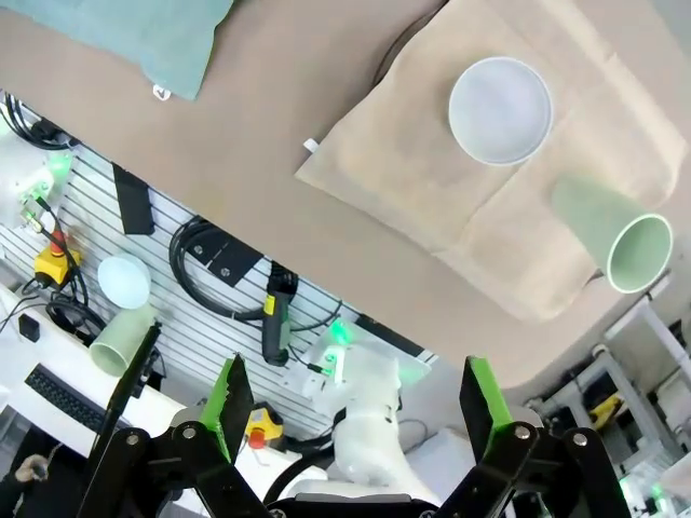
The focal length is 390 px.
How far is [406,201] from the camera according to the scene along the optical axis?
0.445 meters

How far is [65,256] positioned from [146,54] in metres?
0.483

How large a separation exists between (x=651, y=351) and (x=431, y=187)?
86.04 inches

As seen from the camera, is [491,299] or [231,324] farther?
[231,324]

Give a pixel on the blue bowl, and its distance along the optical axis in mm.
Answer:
(499, 111), 360 mm

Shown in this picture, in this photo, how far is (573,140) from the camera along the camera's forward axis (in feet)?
1.335

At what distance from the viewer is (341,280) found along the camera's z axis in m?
0.524

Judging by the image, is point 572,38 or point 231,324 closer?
point 572,38

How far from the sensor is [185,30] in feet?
1.121

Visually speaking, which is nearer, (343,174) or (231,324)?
(343,174)

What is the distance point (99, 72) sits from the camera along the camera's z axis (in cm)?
37.2

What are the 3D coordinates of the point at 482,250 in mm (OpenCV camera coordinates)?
(166, -22, 478)

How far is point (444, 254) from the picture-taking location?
0.489 m

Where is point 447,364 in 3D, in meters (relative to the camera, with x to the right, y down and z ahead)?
(0.474, 0.474, 1.848)

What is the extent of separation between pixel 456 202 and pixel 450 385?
166.7 centimetres

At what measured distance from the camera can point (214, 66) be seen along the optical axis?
38.0 centimetres

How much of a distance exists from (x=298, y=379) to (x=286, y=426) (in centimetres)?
20.6

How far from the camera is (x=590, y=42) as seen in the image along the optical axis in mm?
344
